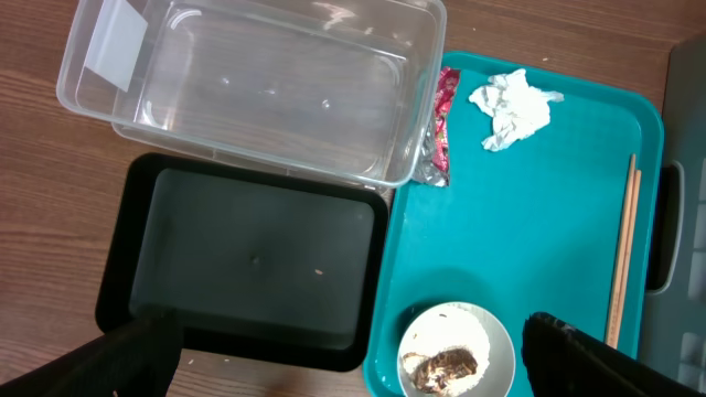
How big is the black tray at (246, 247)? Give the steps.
True size ≈ 27.6 cm
Edges: (112, 240), (375, 286)
Size in pixels = √((375 − 112)² + (286 − 240)²) = 267 px
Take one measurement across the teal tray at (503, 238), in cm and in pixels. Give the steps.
True size ≈ 30.5 cm
Edges: (392, 219), (646, 265)
Size in pixels = √((646 − 392)² + (265 − 219)²) = 258 px
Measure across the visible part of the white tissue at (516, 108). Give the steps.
True size ≈ 7.7 cm
Edges: (499, 75), (530, 134)
Size in pixels = √((530 − 499)² + (134 − 75)²) = 67 px
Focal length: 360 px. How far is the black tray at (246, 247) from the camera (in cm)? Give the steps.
Distance from the camera = focal length × true size ÷ size in pixels = 360 × 27.6 ÷ 267 = 37.2 cm
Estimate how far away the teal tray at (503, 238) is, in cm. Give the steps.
Distance from the camera = focal length × true size ÷ size in pixels = 360 × 30.5 ÷ 258 = 42.6 cm
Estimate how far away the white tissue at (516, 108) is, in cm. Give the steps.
Distance from the camera = focal length × true size ÷ size in pixels = 360 × 7.7 ÷ 67 = 41.4 cm
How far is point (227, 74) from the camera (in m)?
0.411
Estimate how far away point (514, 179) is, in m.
0.425
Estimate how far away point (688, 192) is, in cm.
39.5
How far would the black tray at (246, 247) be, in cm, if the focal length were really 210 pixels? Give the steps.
Distance from the camera = focal length × true size ÷ size in pixels = 210 × 27.6 ÷ 267 = 21.7 cm
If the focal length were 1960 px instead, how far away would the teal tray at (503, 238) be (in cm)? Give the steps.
Distance from the camera = focal length × true size ÷ size in pixels = 1960 × 30.5 ÷ 258 = 231.7 cm
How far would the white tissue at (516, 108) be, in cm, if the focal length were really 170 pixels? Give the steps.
Distance from the camera = focal length × true size ÷ size in pixels = 170 × 7.7 ÷ 67 = 19.5 cm
